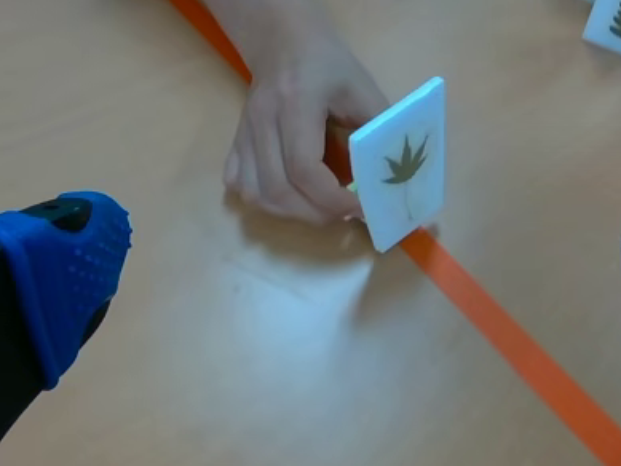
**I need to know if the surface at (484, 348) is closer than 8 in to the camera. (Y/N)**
N

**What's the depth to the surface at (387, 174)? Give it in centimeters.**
It's about 30.9 cm away.

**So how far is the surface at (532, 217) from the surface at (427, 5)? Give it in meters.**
My estimate is 0.213 m.

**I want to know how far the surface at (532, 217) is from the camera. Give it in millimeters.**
374 mm, roughly.

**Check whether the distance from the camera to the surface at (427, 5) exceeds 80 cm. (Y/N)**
N

